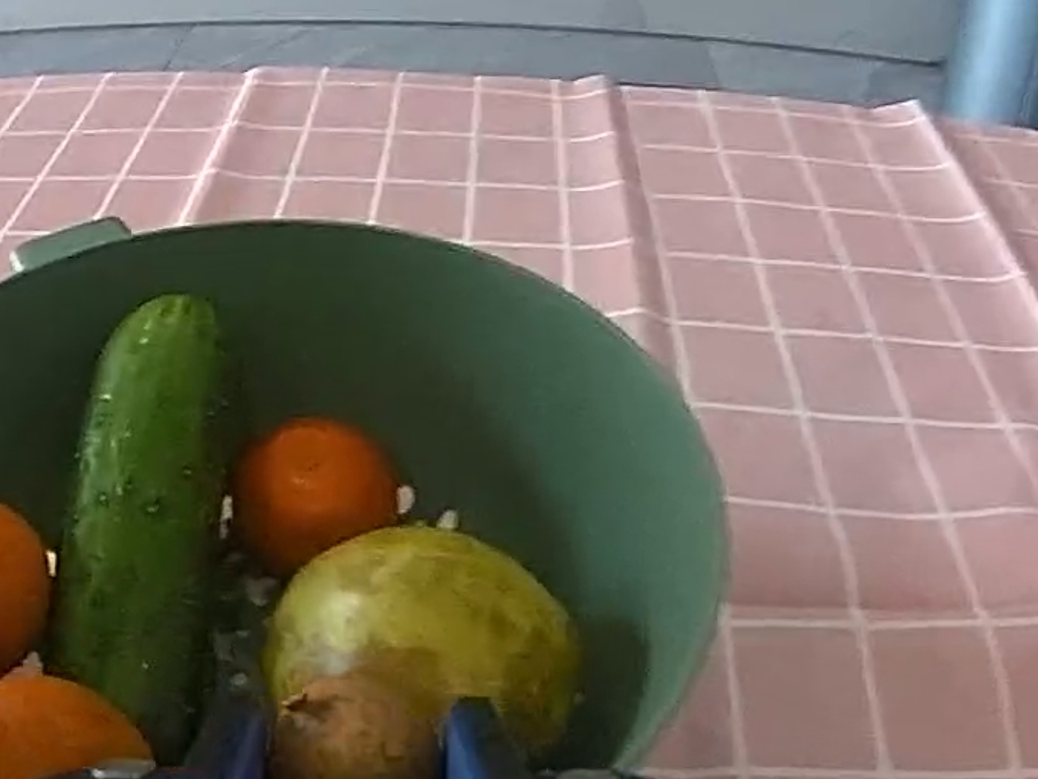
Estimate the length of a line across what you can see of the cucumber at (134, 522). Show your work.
True size ~ 3.4 cm
Edge pixels: (67, 513), (216, 535)
Size in the image = sqrt((216 - 67)**2 + (535 - 513)**2) = 151 px
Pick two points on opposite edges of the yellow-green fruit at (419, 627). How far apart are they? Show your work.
True size ~ 6.3 cm
Edge pixels: (280, 598), (577, 661)
Size in the image = sqrt((577 - 280)**2 + (661 - 598)**2) = 304 px
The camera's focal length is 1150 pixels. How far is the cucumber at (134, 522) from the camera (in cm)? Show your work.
Depth = focal length * true size / size in the image = 1150 * 3.4 / 151 = 25.9 cm
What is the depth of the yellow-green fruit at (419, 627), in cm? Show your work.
Depth = focal length * true size / size in the image = 1150 * 6.3 / 304 = 23.8 cm
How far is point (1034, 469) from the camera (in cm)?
32.7
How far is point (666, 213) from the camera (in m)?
0.446
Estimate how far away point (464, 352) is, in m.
0.286
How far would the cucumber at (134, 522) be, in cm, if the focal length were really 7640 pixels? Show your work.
Depth = focal length * true size / size in the image = 7640 * 3.4 / 151 = 172.0 cm
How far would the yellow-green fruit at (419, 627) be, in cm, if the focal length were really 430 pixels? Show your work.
Depth = focal length * true size / size in the image = 430 * 6.3 / 304 = 8.9 cm
